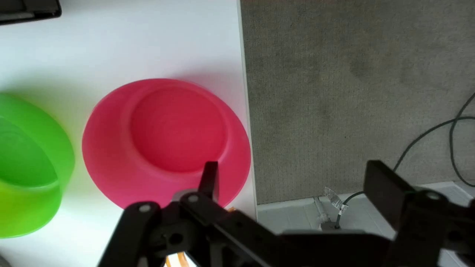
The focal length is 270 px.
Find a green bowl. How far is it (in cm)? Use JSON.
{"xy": [32, 166], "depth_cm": 24.7}
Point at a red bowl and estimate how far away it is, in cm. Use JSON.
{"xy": [167, 133], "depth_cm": 23.6}
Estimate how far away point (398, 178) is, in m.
0.13
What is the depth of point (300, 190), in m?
1.19
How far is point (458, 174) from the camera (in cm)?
118.7
